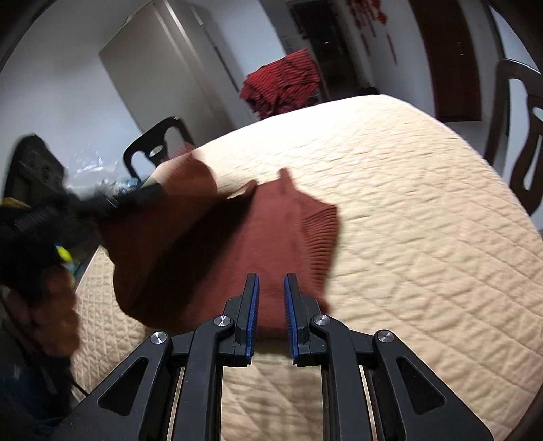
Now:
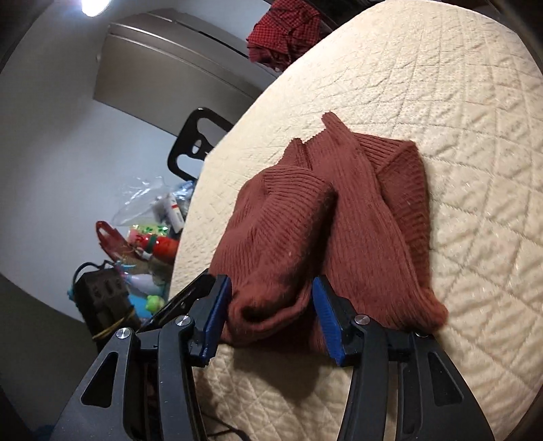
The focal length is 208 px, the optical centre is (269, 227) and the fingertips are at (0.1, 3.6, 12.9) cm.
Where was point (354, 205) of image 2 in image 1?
[281, 234]
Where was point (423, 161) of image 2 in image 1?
[339, 221]
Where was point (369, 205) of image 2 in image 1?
[292, 237]
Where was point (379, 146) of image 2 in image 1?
[312, 203]
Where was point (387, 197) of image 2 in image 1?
[306, 235]
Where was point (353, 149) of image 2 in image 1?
[293, 199]
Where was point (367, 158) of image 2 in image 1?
[300, 208]
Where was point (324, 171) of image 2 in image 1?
[266, 208]
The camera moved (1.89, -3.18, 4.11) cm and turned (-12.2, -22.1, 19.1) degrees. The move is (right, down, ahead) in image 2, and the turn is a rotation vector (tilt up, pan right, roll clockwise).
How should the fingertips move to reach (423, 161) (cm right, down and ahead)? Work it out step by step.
Match in image 1: (339, 221)
Lens distortion: too large to triangulate
Depth ≈ 11.0 cm
Right of the camera ≈ 10.8 cm
Down from the camera ≈ -4.5 cm
Offset = (right, down, depth) - fingertips = (10.8, -4.5, 11.0) - (0.1, 3.6, 12.9) = (10.7, -8.1, -1.9) cm
Would the fingertips close on that exact spot? no
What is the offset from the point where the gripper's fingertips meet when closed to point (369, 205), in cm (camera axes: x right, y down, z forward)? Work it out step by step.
Match in image 1: (292, 237)
Lens distortion: small
Without the rotation = (292, 237) rotated by (12.2, 22.1, -19.1) degrees = (376, 167)
Disparity in y = 167 - 205 = -38 px
Pixels from centre = 167 - 227 = -60 px
Depth = (focal length × move down - pixels from centre × move ahead) / disparity = (208 × (-3.18) - (-60) × 4.11) / (-38) = (-661.44 - (-246.6)) / (-38) = -414.84 / (-38) = 10.9 cm
Right of the camera ≈ 5.8 cm
Down from the camera ≈ -1.2 cm
Offset = (right, down, depth) - fingertips = (5.8, -1.2, 10.9) - (0.1, 3.6, 12.9) = (5.7, -4.8, -2.0) cm
Would the fingertips close on that exact spot? no
